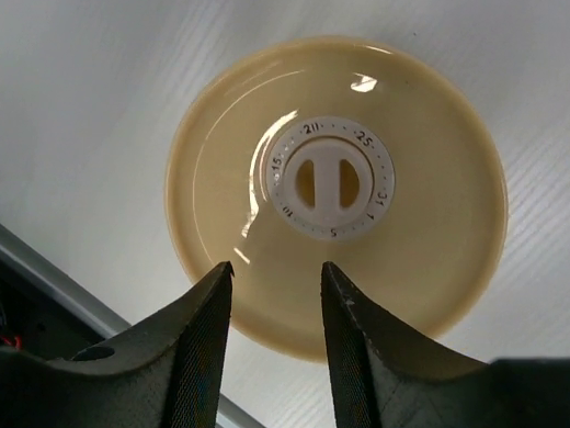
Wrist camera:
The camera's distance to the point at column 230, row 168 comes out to 15 centimeters.
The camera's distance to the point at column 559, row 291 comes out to 20 centimeters.
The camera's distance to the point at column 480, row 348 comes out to 22 centimeters.
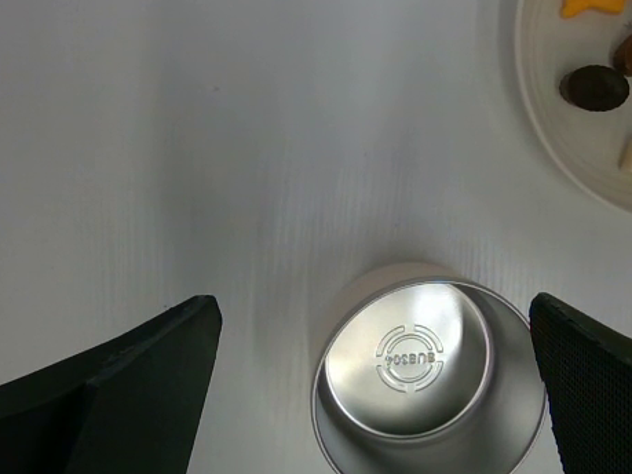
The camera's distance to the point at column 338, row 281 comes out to 30 centimeters.
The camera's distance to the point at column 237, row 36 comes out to 29 centimeters.
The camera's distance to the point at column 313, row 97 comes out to 29 centimeters.
